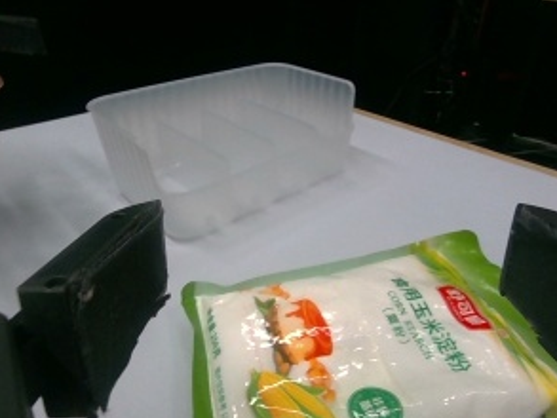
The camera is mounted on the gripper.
The real-world width of the tray is close to 0.242 m.
Between the bag and the tray, the nearer to the camera turns out to be the bag.
